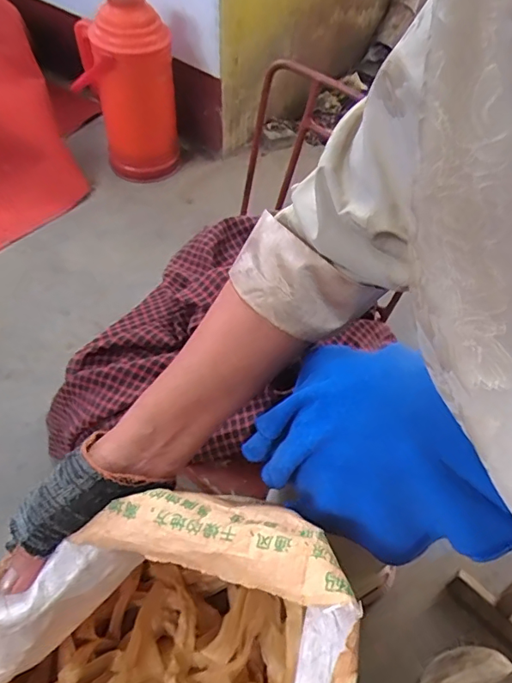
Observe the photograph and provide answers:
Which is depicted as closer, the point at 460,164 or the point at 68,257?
the point at 460,164

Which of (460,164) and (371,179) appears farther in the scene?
(371,179)

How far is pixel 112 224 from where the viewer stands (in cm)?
110.3

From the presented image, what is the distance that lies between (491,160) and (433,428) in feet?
0.634

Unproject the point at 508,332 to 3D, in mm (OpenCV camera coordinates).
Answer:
(109, -4, 216)

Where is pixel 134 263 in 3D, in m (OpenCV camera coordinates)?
(-0.254, -0.165, 1.064)

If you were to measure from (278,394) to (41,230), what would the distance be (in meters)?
0.762

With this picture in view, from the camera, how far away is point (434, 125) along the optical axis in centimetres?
20.8

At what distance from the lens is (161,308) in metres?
0.613

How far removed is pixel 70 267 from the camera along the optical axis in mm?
1001

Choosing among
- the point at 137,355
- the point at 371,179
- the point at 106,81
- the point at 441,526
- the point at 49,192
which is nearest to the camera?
the point at 371,179

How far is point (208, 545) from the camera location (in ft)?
1.013

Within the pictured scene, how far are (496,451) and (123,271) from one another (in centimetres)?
92.2

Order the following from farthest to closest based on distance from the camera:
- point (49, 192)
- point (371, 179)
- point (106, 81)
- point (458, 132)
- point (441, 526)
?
point (49, 192), point (106, 81), point (441, 526), point (371, 179), point (458, 132)

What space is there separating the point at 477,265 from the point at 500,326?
0.028 meters

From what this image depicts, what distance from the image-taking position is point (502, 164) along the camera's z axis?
206 millimetres

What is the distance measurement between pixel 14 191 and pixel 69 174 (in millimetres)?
158

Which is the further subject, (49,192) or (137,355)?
(49,192)

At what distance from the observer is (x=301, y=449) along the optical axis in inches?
14.10

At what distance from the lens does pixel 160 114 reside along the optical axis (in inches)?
44.03

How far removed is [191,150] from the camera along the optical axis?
46.80 inches

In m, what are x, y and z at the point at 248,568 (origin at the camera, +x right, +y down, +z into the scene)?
(-0.004, 0.132, 0.299)

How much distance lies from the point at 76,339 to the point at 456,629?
2.444ft
